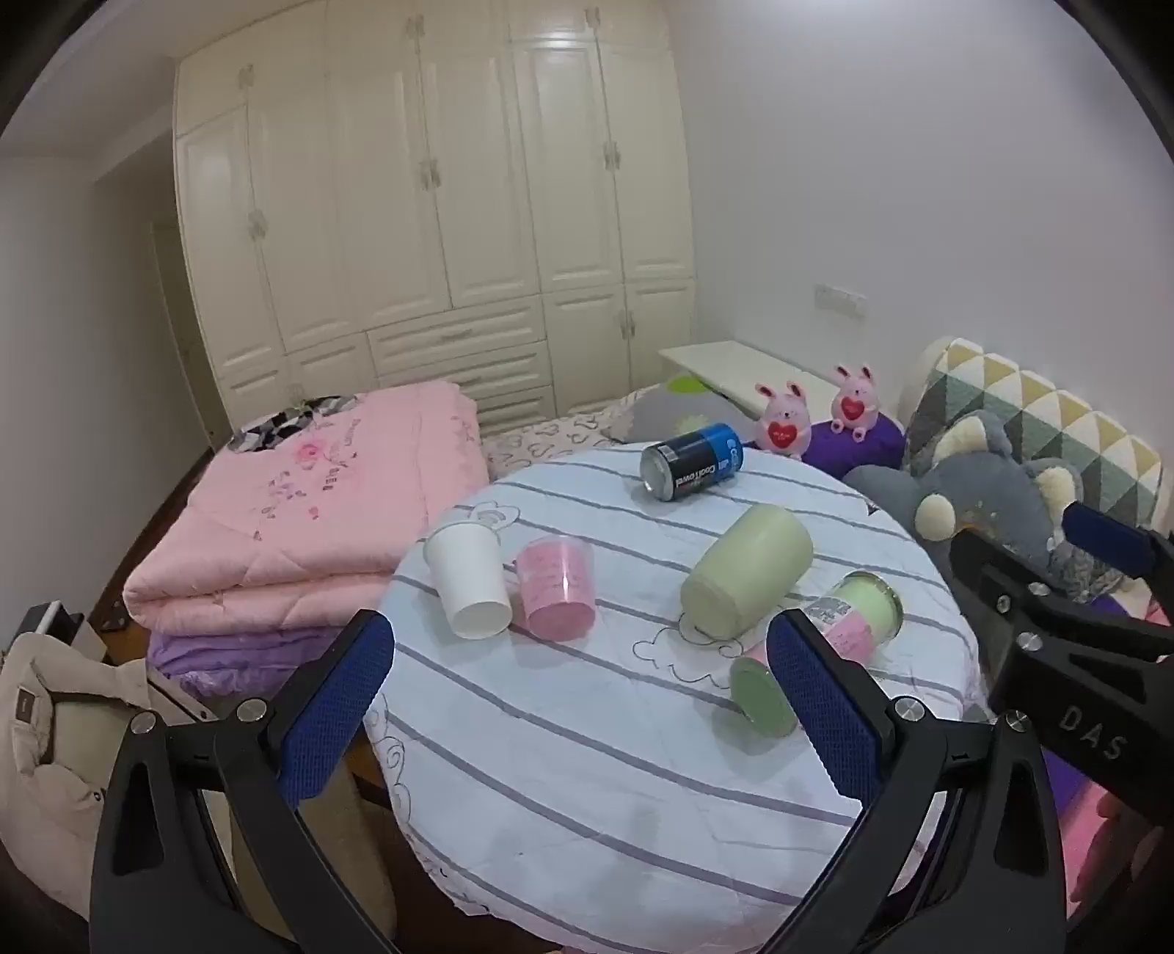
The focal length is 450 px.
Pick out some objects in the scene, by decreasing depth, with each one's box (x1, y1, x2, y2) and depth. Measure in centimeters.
- white wardrobe: [174, 0, 693, 433]; 161.2 cm
- pink rabbit toy: [831, 365, 880, 443]; 84.1 cm
- pink quilt: [124, 382, 488, 635]; 78.9 cm
- pink rabbit toy: [756, 382, 812, 459]; 77.5 cm
- purple folded blanket: [147, 627, 340, 696]; 76.8 cm
- black blue can: [640, 423, 744, 501]; 47.1 cm
- white paper cup: [424, 521, 512, 639]; 36.2 cm
- pink plastic cup: [515, 536, 596, 641]; 34.9 cm
- light green cup: [680, 503, 814, 640]; 32.5 cm
- green pink can: [730, 571, 903, 737]; 25.7 cm

